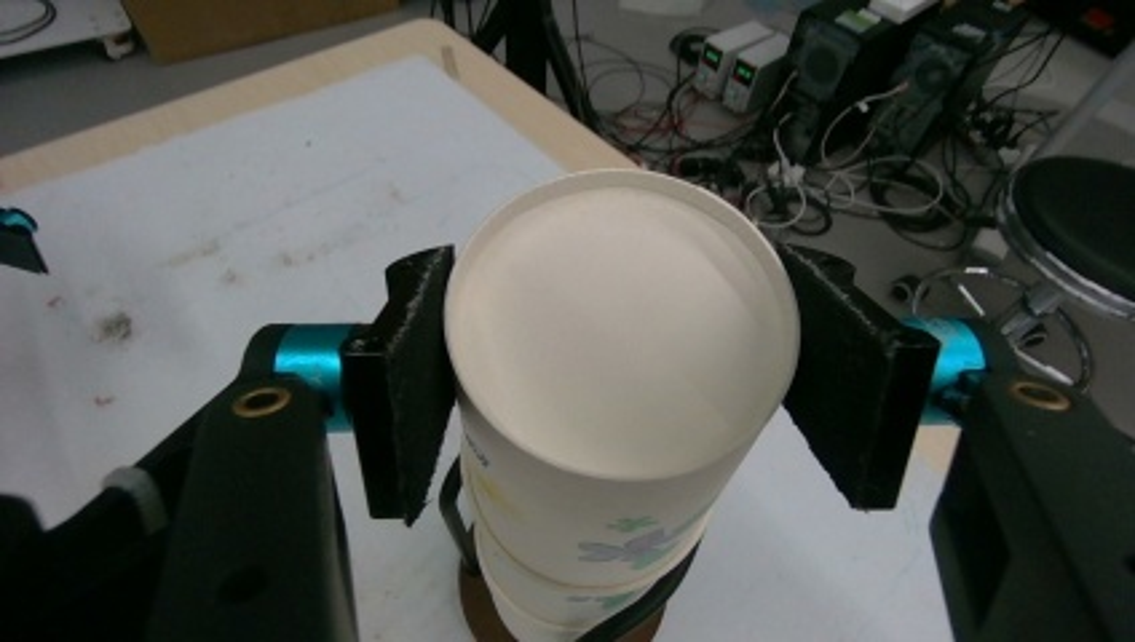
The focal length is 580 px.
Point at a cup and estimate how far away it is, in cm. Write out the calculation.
Location: (625, 327)
Opposite edges: (458, 400), (797, 351)
Size in pixels = sqrt((797 - 458)**2 + (400 - 351)**2) = 343 px
True size ~ 5.3 cm
Depth = focal length * true size / size in pixels = 580 * 5.3 / 343 = 9.0 cm
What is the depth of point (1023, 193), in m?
0.860
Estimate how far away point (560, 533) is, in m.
0.099
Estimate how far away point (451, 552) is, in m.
0.307
